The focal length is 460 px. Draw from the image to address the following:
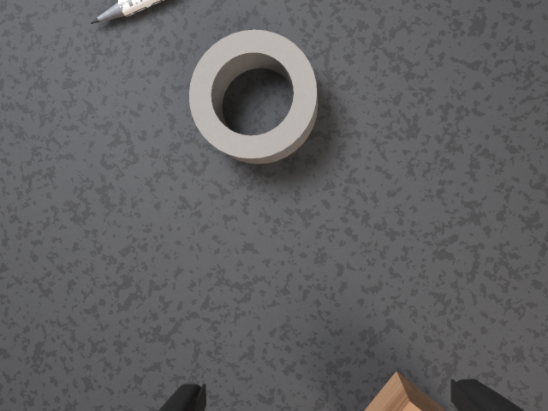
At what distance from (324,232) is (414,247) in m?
0.037

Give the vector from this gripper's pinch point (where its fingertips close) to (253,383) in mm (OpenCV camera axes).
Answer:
(-23, 23, 67)

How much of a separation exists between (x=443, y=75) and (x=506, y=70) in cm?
2.4

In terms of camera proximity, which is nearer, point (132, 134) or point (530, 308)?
point (530, 308)

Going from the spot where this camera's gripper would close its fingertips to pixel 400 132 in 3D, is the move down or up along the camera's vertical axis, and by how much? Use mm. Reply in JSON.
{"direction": "up", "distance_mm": 81}

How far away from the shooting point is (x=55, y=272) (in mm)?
204

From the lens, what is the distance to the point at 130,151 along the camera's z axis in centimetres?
20.1

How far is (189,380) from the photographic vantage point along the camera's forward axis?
0.196 metres

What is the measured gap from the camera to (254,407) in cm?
19.3

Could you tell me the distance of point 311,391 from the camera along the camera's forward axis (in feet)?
0.625

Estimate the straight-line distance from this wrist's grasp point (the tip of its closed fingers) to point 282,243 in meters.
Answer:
0.076

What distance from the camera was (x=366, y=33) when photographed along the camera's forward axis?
0.625ft

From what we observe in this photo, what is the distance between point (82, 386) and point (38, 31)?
16.0cm

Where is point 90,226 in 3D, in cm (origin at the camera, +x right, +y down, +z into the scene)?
(-8.1, 0.9, 20.3)

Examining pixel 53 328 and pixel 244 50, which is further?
pixel 53 328

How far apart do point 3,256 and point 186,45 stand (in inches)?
4.91

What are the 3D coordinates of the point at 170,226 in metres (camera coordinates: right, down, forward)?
(-0.045, 0.009, 0.199)

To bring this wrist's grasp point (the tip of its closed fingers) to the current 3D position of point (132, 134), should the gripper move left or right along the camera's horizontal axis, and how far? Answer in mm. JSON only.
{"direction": "left", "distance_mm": 77}

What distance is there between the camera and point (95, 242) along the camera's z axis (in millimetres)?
202

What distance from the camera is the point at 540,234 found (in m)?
0.181

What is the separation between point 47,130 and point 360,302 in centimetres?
15.6

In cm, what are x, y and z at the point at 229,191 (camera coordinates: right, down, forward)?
(-1.9, -0.6, 19.6)

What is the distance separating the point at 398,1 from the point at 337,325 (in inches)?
5.35

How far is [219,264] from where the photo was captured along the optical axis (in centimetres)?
19.6
